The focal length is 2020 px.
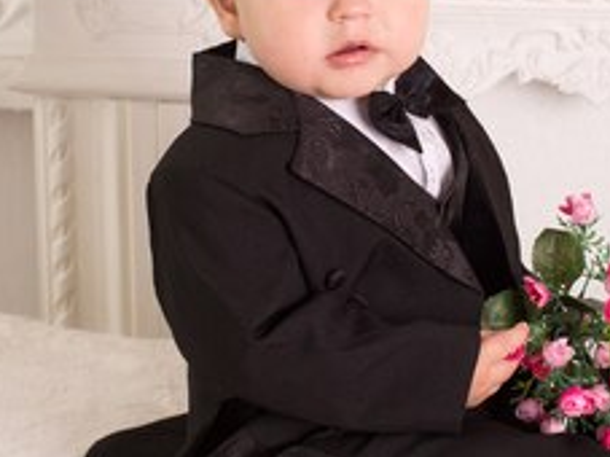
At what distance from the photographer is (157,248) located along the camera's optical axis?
1852 mm

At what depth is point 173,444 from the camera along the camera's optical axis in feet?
6.34

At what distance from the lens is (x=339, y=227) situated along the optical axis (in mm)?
1833

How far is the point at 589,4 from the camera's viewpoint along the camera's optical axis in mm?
2367

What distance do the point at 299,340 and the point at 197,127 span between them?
0.23m

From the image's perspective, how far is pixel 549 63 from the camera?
95.0 inches

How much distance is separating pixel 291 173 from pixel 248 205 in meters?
0.05

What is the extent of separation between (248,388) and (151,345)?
1.68 ft

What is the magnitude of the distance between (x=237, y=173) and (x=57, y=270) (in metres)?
0.85

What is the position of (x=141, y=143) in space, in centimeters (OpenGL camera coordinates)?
(-21, 11, -254)

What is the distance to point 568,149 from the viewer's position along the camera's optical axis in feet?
8.22

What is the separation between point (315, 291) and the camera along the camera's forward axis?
183 cm

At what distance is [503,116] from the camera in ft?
8.22

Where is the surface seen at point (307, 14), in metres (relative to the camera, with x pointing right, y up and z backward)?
(0.00, 0.19, -1.81)

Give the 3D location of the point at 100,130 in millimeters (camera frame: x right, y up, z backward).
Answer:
(-256, 123, -2542)

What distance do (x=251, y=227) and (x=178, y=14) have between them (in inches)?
28.3

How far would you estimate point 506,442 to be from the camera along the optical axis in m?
1.77

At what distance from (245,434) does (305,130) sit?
278mm
